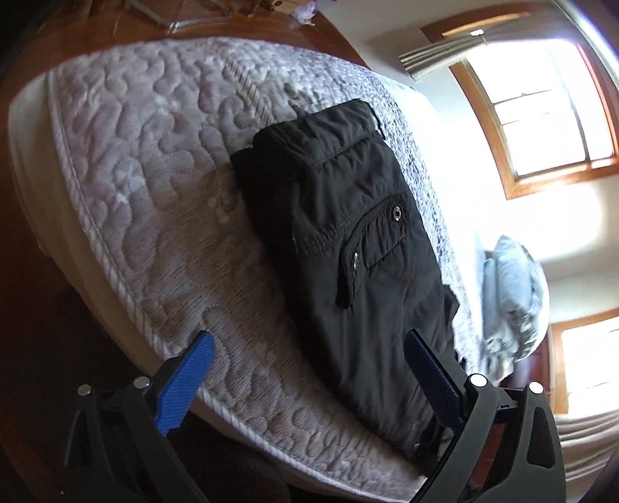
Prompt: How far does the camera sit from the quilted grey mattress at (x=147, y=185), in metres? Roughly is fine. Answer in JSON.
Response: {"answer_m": 0.11}

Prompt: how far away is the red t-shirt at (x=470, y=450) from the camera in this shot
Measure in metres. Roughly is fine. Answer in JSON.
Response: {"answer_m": null}

